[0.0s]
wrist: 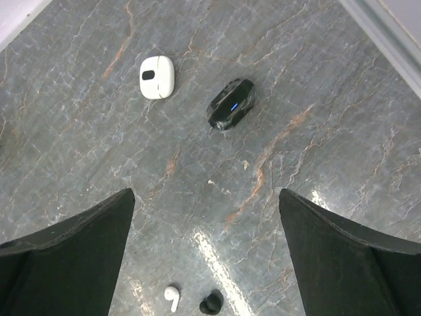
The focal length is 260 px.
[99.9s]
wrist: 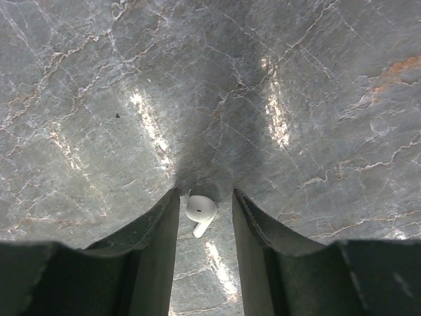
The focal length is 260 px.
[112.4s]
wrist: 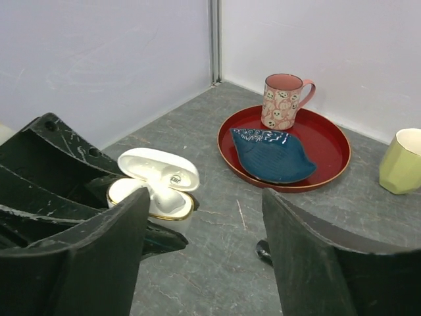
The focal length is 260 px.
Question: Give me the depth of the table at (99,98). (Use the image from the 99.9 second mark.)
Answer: ~13 centimeters.

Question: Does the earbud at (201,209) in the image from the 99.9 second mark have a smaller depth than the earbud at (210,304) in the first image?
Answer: Yes.

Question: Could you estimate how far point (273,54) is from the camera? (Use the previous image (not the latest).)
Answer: ~12 centimeters.

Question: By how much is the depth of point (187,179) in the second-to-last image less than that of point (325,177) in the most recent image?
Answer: 39 centimeters.

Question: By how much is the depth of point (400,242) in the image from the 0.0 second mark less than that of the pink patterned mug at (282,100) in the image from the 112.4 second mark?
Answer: 52 centimeters.

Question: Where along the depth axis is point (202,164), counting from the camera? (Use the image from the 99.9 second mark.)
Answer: ~15 centimeters.

